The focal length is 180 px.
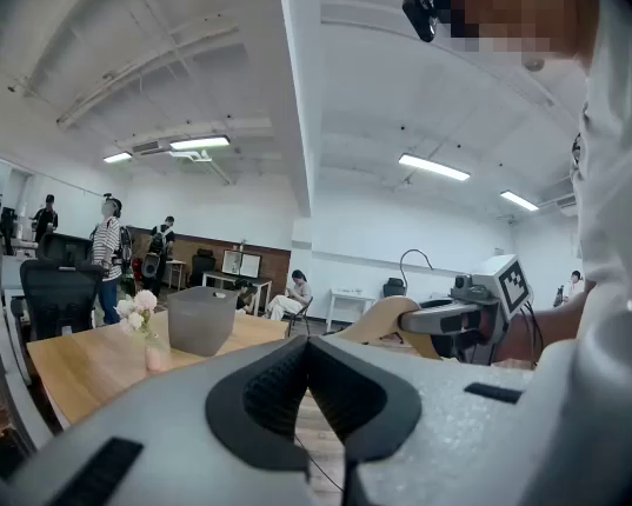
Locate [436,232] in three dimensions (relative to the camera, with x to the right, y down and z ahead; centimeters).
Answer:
(272.1, -45.9, 363.1)

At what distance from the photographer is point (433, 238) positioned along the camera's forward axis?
142.79 inches

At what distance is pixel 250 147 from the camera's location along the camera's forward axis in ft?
9.630

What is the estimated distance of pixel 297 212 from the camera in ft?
12.314

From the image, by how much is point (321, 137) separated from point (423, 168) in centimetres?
204.0

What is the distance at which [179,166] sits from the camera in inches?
135.71

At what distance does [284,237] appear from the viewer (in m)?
3.727

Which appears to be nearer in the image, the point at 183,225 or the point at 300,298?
the point at 300,298

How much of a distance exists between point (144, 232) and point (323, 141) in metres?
5.072

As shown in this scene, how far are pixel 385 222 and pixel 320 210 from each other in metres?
1.403

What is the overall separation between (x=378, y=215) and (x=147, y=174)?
20.917 ft

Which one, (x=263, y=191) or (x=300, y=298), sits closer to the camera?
(x=300, y=298)

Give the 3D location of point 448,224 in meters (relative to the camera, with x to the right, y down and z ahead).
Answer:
(3.113, -0.663, 3.635)

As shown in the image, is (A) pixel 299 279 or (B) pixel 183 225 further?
(B) pixel 183 225

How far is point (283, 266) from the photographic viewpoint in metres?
3.705

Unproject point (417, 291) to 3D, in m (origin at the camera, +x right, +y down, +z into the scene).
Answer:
(2.215, 0.833, 3.591)

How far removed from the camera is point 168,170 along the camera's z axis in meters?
3.572

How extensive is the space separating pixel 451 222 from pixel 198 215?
236.17 inches

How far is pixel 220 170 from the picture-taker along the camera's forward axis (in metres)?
3.127

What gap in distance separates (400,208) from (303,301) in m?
2.834

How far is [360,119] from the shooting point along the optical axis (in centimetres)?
219.7
